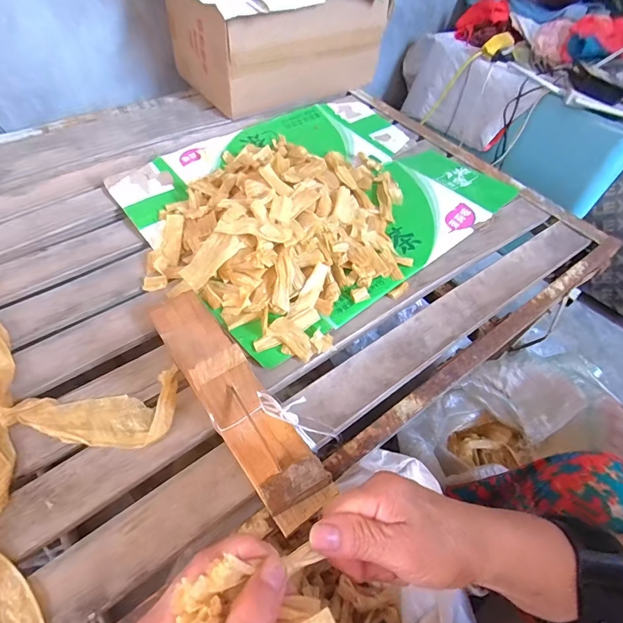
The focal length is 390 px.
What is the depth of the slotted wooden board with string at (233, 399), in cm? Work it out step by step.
Edge pixels: (174, 298), (312, 516)
Actual size ≈ 23.9 cm
Size in pixels = √((312 − 174)² + (516 − 298)²) = 258 px
Depth = focal length × actual size / size in pixels = 390 × 23.9 / 258 = 36.1 cm
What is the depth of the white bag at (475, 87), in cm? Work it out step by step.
Edge pixels: (407, 50), (521, 114)
Actual size ≈ 36.2 cm
Size in pixels = √((521 − 407)² + (114 − 50)²) = 131 px
Depth = focal length × actual size / size in pixels = 390 × 36.2 / 131 = 107.8 cm
